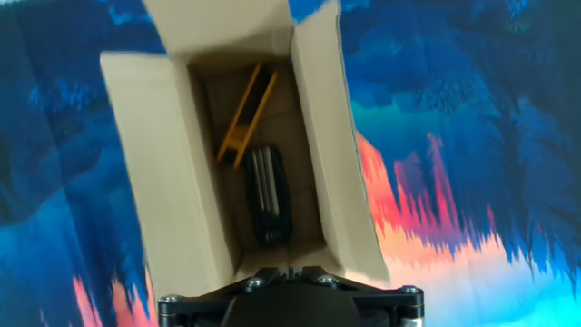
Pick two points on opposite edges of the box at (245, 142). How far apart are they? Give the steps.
Physical span ~ 16.6 cm
Opposite edges: (127, 164), (351, 124)
Span in pixels = sqrt((351 - 127)**2 + (164 - 124)**2) = 228 px
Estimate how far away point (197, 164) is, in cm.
35.4
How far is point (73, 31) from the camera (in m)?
0.46
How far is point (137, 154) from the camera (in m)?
0.30
